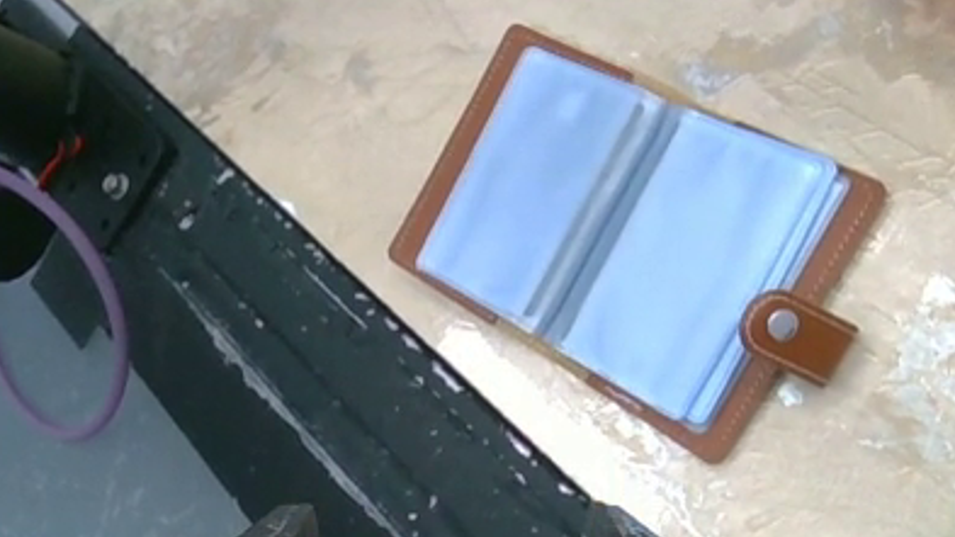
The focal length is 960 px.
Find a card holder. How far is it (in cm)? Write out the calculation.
Location: (599, 215)
Edges: (579, 370), (717, 117)
Apparent size = sqrt((717 - 579)^2 + (370 - 117)^2) = 288 px
Physical size ≈ 9.7 cm
Distance from the camera = focal length * physical size / apparent size = 960 * 9.7 / 288 = 32.3 cm
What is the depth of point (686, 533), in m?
0.323
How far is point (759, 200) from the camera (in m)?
0.308
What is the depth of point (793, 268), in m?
0.304
